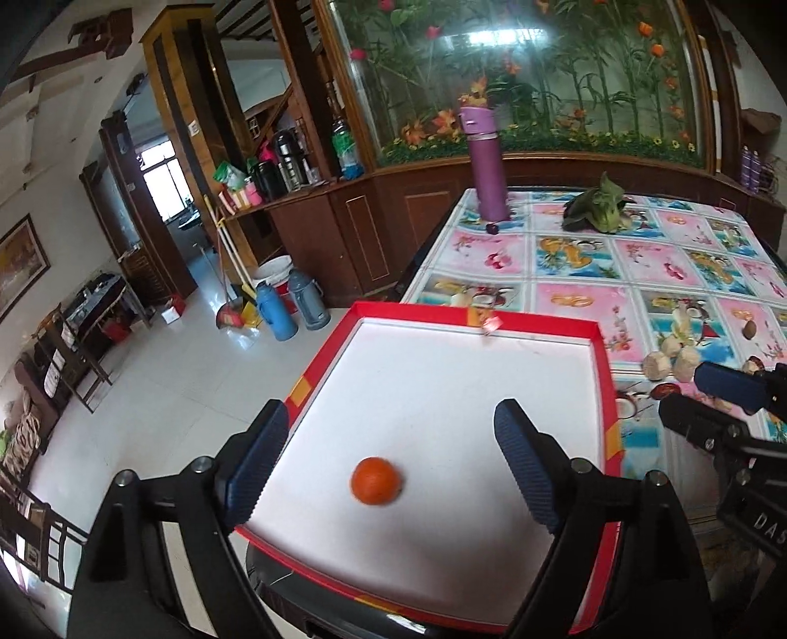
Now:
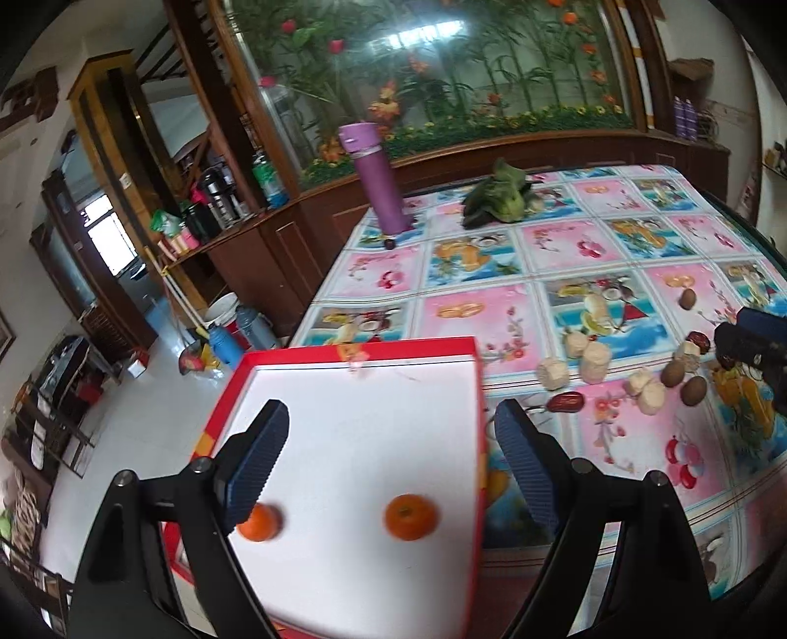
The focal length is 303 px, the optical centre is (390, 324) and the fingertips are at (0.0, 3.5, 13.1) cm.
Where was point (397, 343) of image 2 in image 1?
[530, 316]
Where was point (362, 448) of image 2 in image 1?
[493, 411]
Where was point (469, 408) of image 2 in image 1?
[591, 386]
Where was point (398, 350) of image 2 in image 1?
[528, 323]
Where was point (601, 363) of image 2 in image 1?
[694, 363]
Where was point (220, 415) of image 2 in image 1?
[321, 362]
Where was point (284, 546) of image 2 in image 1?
[400, 512]
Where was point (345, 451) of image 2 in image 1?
[472, 415]
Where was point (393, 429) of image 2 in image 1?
[524, 397]
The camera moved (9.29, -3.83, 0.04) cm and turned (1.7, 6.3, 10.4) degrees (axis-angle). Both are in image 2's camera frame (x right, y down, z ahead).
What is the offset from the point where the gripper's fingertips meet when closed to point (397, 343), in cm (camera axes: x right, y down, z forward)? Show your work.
In image 1: (530, 316)
Lens distortion: too large to triangulate
Depth ≈ 27.9 cm
Right of the camera = (x − centre x) × depth / focal length = (397 − 390) × 27.9 / 303 = 0.6 cm
Down from the camera = (y − centre y) × depth / focal length = (343 − 324) × 27.9 / 303 = 1.7 cm
From the fingertips = (right, down, depth) − fingertips = (0.6, 1.7, 27.9) − (0.0, 3.5, 13.1) = (0.6, -1.8, 14.8) cm
Between the fingers? no
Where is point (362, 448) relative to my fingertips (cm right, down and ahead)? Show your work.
In image 1: (493, 411)
Lens distortion: too large to triangulate
Depth ≈ 23.2 cm
Right of the camera ≈ -2.2 cm
Down from the camera ≈ 10.2 cm
From the fingertips = (right, down, depth) − fingertips = (-2.2, 10.2, 23.2) − (0.0, 3.5, 13.1) = (-2.2, 6.7, 10.1) cm
Between the fingers? no
